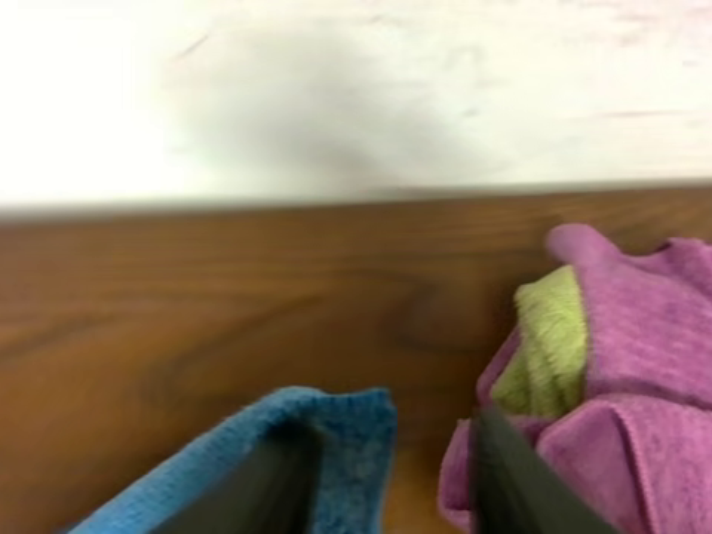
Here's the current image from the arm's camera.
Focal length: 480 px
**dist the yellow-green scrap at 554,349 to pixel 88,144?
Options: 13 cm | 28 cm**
28 cm

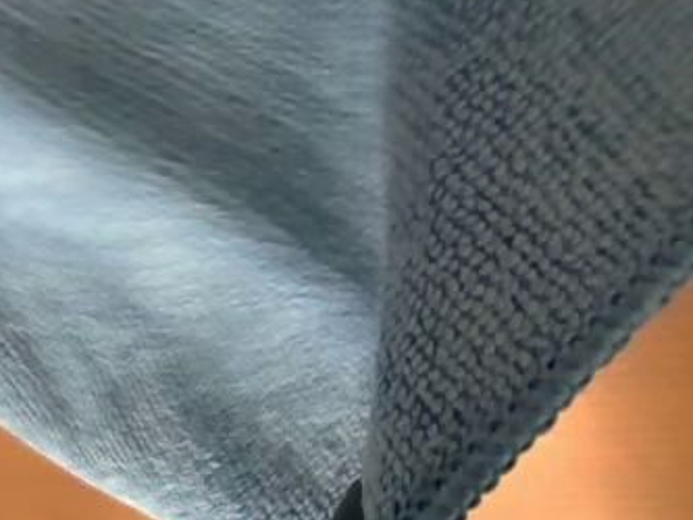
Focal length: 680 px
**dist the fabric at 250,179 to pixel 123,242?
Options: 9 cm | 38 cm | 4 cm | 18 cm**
4 cm

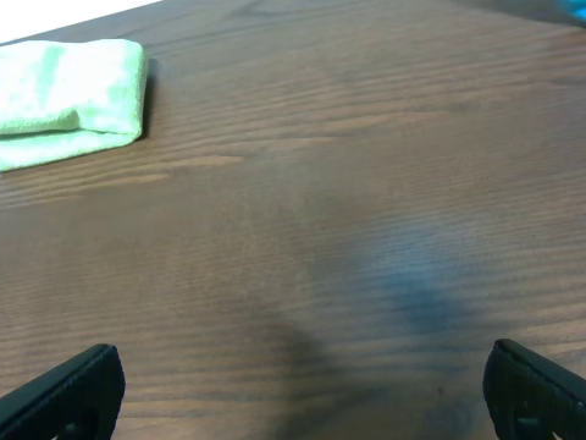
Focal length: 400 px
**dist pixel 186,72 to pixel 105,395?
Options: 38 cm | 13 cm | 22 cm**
38 cm

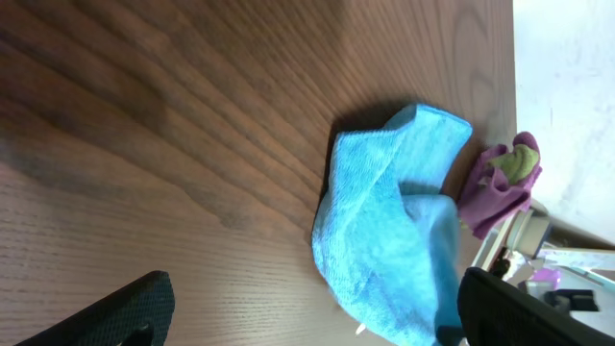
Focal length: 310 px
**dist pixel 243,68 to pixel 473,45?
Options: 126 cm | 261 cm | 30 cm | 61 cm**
30 cm

